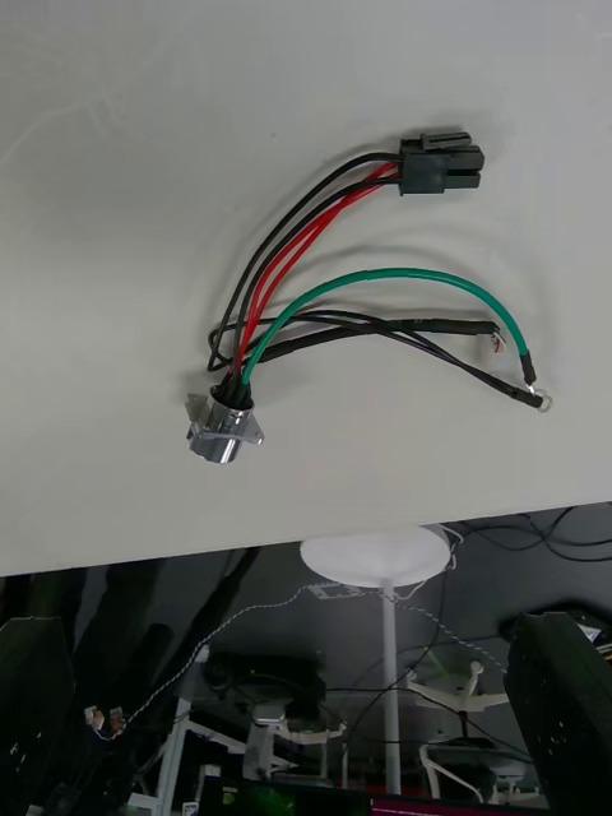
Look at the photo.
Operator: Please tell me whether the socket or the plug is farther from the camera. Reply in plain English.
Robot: Of the socket and the plug, the camera is farther from the socket.
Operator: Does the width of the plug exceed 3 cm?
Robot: no
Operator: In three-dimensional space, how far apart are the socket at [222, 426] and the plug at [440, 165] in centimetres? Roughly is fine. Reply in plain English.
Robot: As the crow flies, the socket to the plug is 14 cm.
